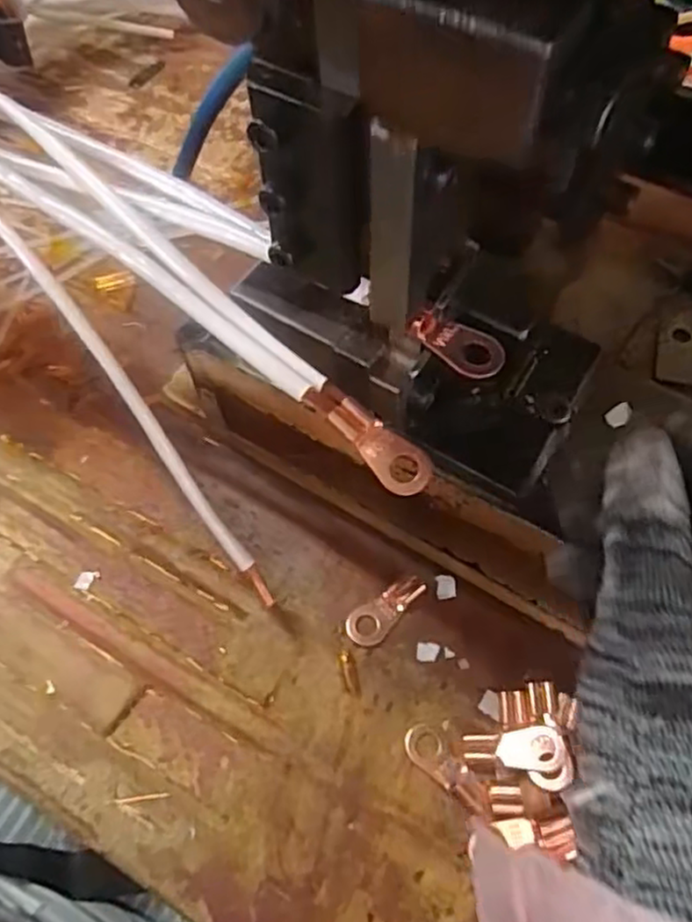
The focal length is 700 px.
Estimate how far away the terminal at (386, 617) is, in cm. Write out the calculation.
Opposite edges: (351, 643), (417, 577)
True span ~ 4.3 cm
Span in the image = sqrt((417 - 351)**2 + (643 - 577)**2) = 93 px
Distance from the camera = focal length * true span / span in the image = 700 * 4.3 / 93 = 32.4 cm
